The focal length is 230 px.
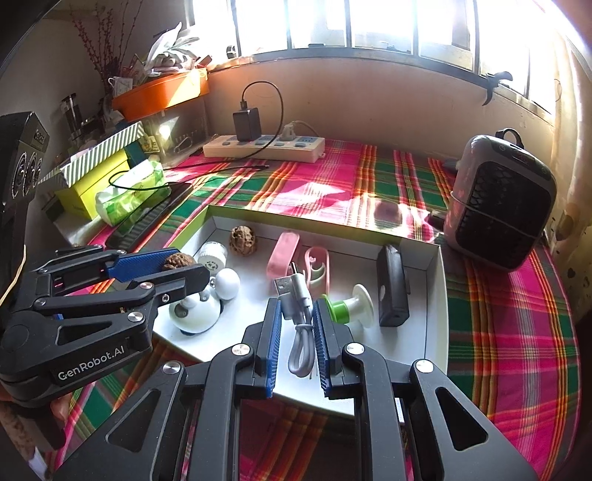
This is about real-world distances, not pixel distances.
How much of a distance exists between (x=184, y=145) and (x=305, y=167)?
0.359 metres

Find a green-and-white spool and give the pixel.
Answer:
[350,307]

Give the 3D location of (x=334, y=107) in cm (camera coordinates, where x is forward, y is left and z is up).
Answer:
(42.6, -8.7, 30.9)

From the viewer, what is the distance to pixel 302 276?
0.127 metres

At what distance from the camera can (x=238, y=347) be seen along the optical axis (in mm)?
79

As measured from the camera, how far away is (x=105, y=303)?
7.4cm

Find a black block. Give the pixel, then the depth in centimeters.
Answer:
(392, 292), 15.3 centimeters

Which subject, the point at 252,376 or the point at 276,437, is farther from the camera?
the point at 276,437

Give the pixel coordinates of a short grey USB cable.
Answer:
[300, 326]

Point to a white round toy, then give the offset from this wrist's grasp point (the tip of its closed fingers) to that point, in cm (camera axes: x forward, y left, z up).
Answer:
(196, 313), offset (3.3, 7.7, -1.4)

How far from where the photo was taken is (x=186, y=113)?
0.454 meters

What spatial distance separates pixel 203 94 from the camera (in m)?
0.446

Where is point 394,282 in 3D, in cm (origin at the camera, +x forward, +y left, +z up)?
(15.9, -7.6, -2.5)

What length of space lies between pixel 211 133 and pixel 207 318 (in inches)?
23.28

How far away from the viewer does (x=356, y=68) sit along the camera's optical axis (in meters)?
0.346

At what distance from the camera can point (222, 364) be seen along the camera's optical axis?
6.9 cm

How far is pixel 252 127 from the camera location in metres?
0.398

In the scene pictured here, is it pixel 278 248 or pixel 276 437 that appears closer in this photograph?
pixel 276 437

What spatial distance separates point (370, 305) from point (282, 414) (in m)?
0.095

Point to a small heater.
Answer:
(500, 200)

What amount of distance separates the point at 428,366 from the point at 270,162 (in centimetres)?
38.5

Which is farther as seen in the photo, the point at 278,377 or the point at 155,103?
the point at 155,103
